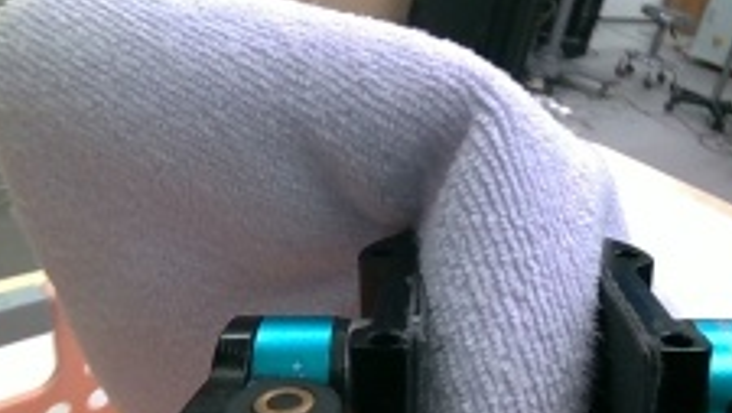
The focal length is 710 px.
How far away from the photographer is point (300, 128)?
9.3cm

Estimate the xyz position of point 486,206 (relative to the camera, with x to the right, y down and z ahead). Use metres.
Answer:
(0.015, 0.000, 0.085)

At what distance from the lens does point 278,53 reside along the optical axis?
0.093m

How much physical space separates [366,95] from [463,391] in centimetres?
3.8

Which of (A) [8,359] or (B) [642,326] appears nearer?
(B) [642,326]

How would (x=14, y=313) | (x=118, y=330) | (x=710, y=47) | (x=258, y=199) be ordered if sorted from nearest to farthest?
(x=258, y=199) < (x=118, y=330) < (x=14, y=313) < (x=710, y=47)

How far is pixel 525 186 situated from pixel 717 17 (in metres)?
4.575

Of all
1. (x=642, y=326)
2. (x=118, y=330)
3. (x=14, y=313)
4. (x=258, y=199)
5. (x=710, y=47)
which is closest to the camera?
(x=642, y=326)

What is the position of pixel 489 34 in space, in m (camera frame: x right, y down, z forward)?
(0.267, -0.367, 1.524)

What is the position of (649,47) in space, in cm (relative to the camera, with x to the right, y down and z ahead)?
(180.8, -101.7, 443.9)

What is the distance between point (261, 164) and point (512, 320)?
0.126ft

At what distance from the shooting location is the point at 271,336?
8.3cm

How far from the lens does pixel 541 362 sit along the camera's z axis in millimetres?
79

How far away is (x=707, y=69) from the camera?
4.183 meters

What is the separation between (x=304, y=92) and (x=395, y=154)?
0.014m

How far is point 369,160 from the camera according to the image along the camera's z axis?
92mm

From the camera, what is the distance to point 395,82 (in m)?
0.090

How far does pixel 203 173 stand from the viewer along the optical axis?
3.81 inches

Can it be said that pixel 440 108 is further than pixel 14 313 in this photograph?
No

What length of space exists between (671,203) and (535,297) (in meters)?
0.634

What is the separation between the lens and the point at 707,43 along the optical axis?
4.113m
